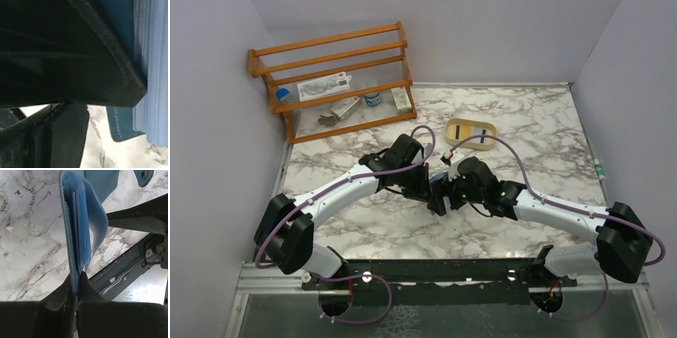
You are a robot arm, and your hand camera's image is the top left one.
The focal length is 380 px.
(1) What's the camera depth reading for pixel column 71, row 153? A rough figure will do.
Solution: 14 cm
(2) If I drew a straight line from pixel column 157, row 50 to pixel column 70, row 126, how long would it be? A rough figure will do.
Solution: 4 cm
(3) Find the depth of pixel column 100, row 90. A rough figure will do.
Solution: 14 cm
